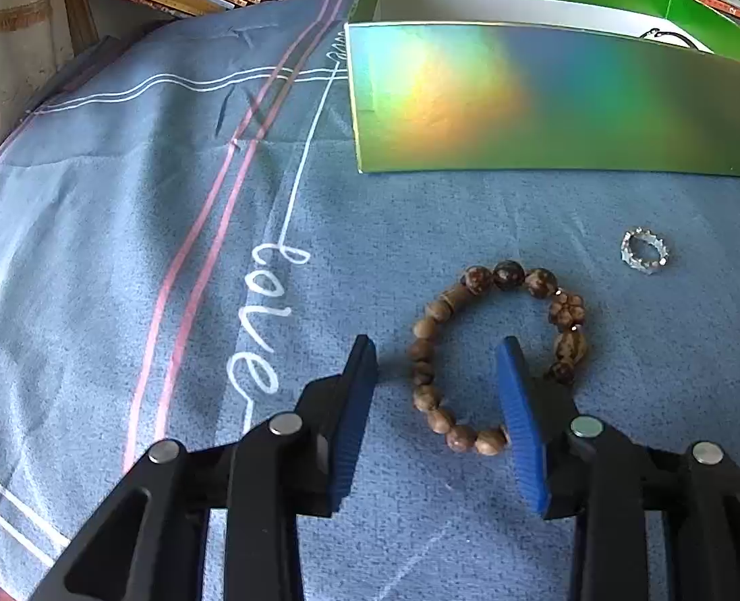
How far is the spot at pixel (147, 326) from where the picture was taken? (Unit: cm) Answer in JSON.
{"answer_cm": 14.9}
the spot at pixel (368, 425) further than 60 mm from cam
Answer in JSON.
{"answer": true}
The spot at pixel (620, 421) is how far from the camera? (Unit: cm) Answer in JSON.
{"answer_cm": 11.0}
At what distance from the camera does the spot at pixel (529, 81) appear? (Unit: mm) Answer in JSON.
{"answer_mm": 140}
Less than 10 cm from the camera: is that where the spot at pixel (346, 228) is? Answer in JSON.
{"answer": false}
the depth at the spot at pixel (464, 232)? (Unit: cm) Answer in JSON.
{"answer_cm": 16.3}
